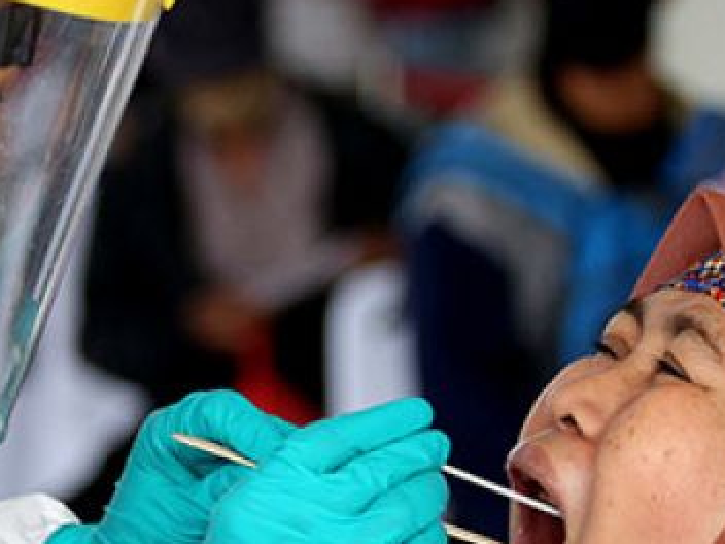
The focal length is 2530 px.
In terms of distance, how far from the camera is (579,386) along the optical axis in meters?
1.87

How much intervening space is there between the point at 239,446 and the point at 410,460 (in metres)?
0.24

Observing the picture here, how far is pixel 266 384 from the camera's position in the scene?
13.7ft

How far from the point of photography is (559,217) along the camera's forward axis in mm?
3435

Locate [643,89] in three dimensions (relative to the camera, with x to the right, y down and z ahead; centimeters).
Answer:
(40, -26, 363)

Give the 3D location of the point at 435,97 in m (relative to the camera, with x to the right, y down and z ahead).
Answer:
(0.27, -0.65, 9.44)

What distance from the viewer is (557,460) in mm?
1846

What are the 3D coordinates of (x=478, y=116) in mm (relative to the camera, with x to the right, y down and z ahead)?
(165, -220, 3592)

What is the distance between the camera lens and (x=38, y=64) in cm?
178

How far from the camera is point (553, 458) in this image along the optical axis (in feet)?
6.07

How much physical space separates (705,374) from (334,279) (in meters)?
2.45

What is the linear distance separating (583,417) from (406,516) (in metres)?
0.21

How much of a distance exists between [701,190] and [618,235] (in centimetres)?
141

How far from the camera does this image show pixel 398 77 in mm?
9648

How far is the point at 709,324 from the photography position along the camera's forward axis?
182 centimetres

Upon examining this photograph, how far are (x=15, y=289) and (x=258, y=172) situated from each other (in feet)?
7.91

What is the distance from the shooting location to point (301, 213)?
4278mm

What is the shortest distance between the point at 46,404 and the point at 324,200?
0.81 meters
